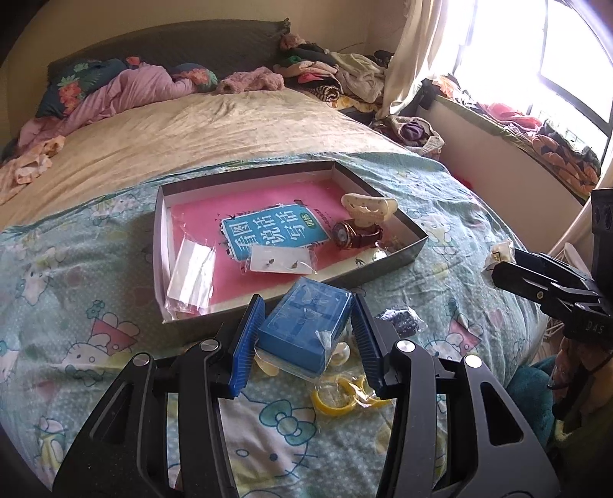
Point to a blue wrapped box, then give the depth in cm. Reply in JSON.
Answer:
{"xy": [304, 326], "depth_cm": 9.2}

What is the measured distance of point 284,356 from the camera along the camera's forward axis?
8.7 cm

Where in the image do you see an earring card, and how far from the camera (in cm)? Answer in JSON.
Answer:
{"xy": [281, 261], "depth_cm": 24.5}

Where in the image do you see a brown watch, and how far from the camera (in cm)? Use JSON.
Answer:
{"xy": [354, 235], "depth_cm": 26.2}

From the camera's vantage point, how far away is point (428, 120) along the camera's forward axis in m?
1.565

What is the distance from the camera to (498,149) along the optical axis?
1.119m

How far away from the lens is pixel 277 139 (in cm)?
56.7

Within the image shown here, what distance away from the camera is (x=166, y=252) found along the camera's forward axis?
23.4 cm

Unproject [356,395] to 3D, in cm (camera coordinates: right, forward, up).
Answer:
(4.0, 15.8, -12.1)

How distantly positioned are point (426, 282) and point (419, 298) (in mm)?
28

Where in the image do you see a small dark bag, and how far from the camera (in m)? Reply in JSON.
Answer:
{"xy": [400, 320], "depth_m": 0.203}

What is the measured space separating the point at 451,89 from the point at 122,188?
217.7cm

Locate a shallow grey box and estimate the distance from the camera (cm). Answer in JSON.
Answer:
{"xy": [405, 249], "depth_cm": 24.9}

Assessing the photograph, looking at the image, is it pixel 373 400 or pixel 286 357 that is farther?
pixel 373 400

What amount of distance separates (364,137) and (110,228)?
708mm

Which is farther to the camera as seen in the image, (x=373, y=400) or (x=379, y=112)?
(x=379, y=112)

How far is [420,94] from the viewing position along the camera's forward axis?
1496mm

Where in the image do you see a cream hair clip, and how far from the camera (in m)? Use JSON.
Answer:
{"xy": [367, 208], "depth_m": 0.292}

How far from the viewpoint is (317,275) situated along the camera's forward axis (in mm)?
249

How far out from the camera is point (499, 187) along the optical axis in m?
1.193

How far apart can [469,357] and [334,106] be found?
68.09 inches

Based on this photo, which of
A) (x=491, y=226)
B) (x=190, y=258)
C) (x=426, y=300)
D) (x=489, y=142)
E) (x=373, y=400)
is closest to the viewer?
(x=373, y=400)

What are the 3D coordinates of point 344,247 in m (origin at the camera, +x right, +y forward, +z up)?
(0.045, 0.273, -0.004)
